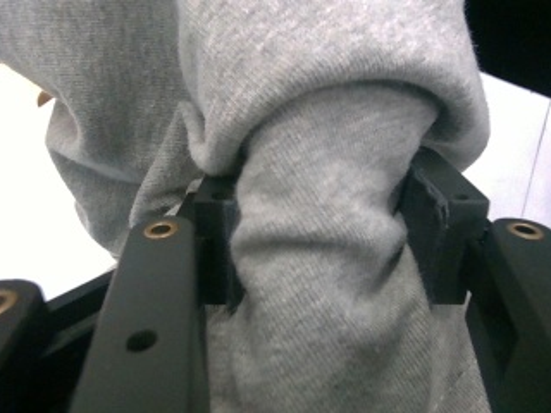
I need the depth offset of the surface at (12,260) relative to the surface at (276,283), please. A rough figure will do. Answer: 184 mm
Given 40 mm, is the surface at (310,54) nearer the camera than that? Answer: no
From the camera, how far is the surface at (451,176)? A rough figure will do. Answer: 89 mm
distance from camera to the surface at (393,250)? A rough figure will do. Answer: 83 mm
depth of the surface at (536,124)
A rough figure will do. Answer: 348 mm
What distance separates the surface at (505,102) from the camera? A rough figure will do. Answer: 363 mm
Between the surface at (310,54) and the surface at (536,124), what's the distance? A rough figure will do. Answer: 374 mm
